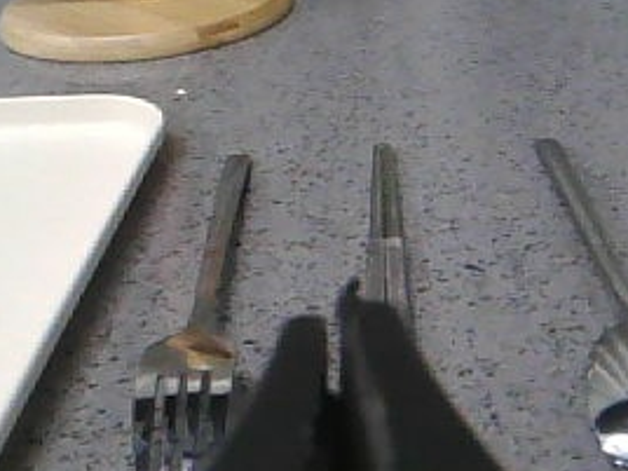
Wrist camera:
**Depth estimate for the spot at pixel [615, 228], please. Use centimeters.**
Looks like 36.0 centimeters.

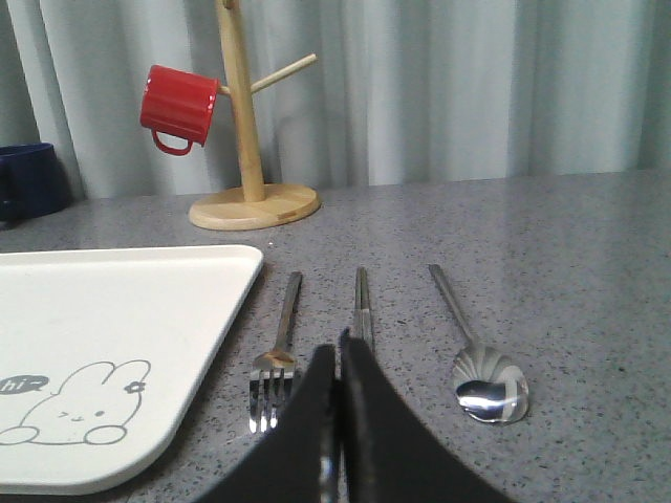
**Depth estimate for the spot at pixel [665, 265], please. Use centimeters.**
Looks like 39.4 centimeters.

